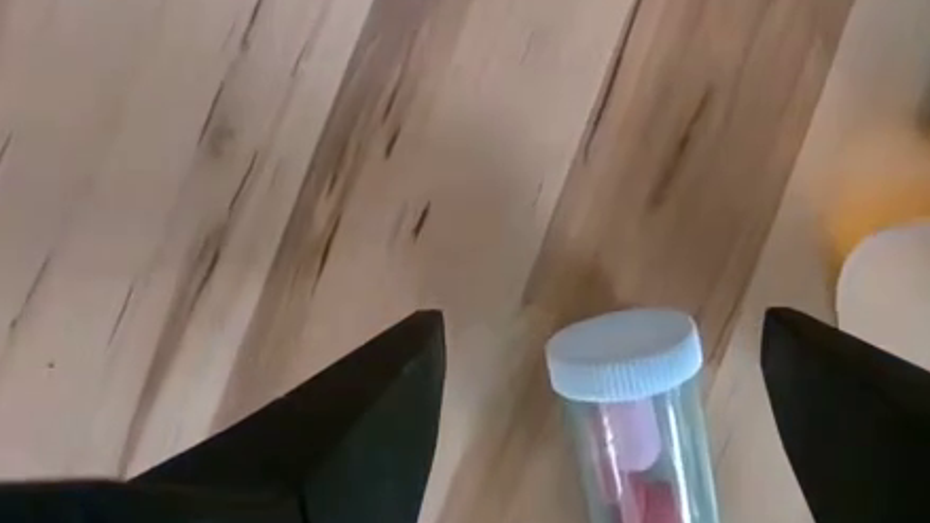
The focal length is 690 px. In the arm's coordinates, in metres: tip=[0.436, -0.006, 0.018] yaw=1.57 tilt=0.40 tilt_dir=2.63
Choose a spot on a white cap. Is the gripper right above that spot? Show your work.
White cap: pixel (626, 356)
Where the gripper would land: (594, 322)
Offset right in the picture: about 0.003 m
Offset up in the picture: about -0.004 m
Picture right, in the arm's axes = (cos(yaw), sin(yaw)) = (cos(1.57), sin(1.57)) = (0.001, 1.000)
Picture up, in the arm's axes = (-sin(yaw), cos(yaw)) = (-1.000, 0.001)
Move = offset right * picture right + offset up * picture up = 0.003 * (0.001, 1.000) + (-0.004) * (-1.000, 0.001) = (0.004, 0.003) m
New position = tip + move = (0.436, -0.006) + (0.004, 0.003) = (0.440, -0.003) m
Length of the move = sqrt(0.004^2 + 0.003^2) = 0.005 m
Lined up (within 0.02 m)? 0.005 < 0.02, so yes
